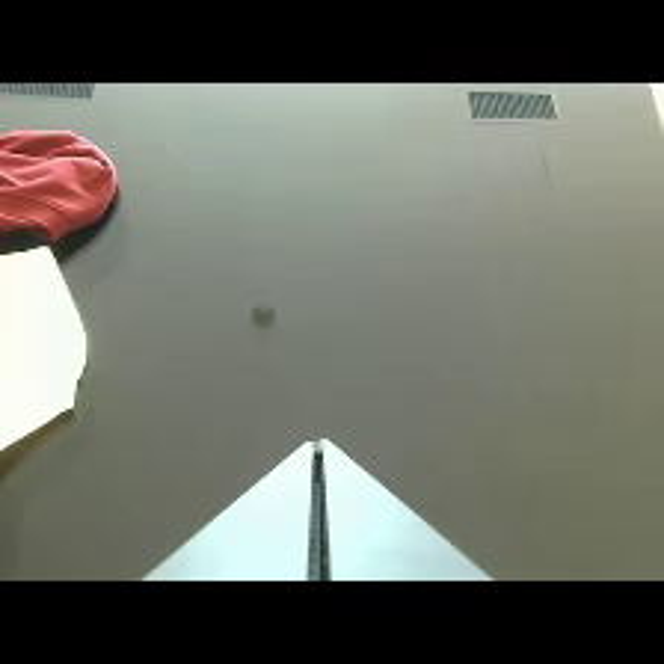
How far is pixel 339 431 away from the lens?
1.885ft

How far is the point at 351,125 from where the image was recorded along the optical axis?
0.766 metres

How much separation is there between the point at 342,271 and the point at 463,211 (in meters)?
0.144

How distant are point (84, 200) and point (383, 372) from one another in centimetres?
32.9

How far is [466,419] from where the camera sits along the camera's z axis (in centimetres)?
58.3

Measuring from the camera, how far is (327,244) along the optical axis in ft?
2.224

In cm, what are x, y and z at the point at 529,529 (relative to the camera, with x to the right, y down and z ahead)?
(16.4, 13.9, 53.5)

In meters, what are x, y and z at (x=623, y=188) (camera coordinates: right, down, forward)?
(0.320, -0.160, 0.727)

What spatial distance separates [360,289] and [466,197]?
0.161 meters

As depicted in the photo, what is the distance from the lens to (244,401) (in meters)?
0.587

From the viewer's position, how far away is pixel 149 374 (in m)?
0.599

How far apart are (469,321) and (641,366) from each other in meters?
0.150

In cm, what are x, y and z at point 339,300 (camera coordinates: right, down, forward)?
(2.6, -4.0, 64.3)

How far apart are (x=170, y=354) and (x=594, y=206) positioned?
0.442m

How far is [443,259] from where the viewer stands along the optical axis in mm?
671

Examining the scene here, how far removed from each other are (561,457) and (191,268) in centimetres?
36.2

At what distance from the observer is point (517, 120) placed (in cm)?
77.7

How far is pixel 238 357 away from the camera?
0.610m
